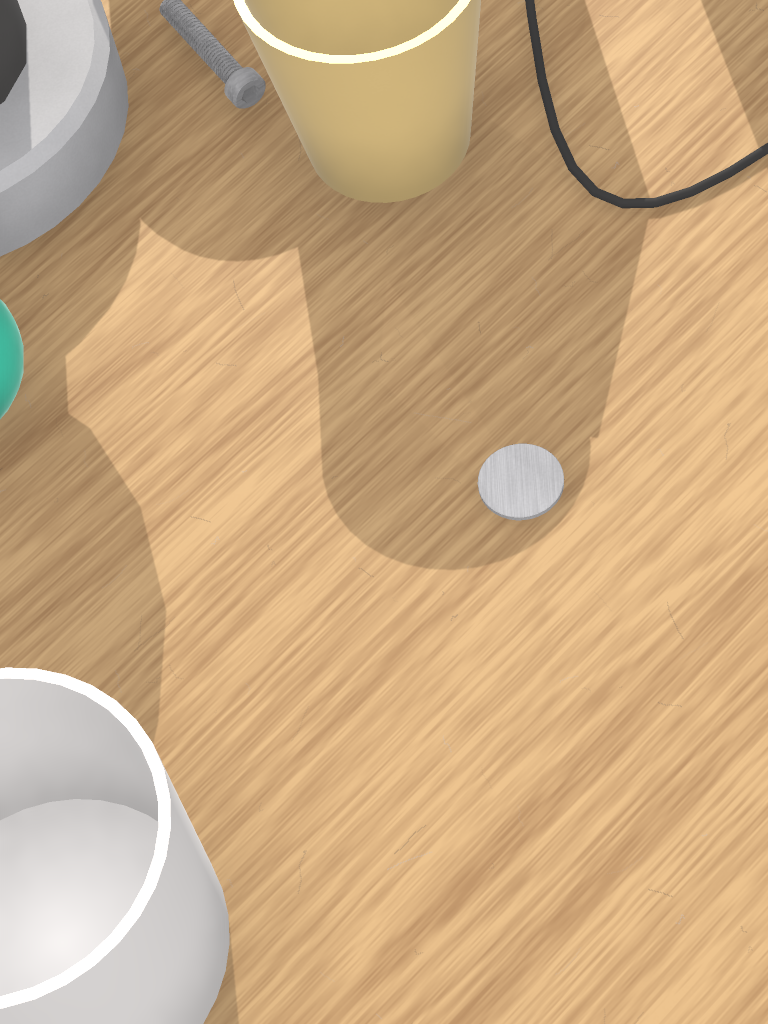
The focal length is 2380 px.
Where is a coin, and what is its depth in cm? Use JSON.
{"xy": [521, 481], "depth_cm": 67.9}
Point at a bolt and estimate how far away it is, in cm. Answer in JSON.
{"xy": [215, 55], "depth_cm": 76.5}
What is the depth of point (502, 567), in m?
0.668
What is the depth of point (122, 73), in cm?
76.4
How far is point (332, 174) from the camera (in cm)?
73.3
